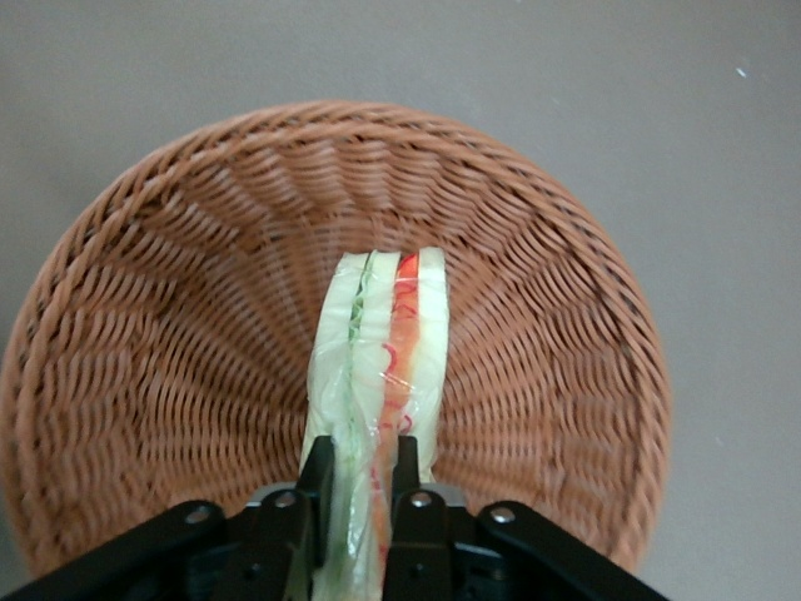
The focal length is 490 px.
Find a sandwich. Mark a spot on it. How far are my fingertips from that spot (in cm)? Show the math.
Where the fingertips would meet: pixel (367, 462), depth ≈ 16.3 cm
Sandwich: pixel (382, 364), depth ≈ 16.5 cm
Forward = object depth - fingertip depth = 16.5 - 16.3 = 0.2 cm
Right of the fingertips ≈ 0.5 cm
Down from the fingertips ≈ -3.3 cm
Straight-line distance = √(forward² + right² + down²) = √(0.2² + 0.5² + (-3.3)²) = 3.3 cm
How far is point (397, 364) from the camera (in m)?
0.165
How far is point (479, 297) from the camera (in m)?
0.249
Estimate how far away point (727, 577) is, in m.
0.284
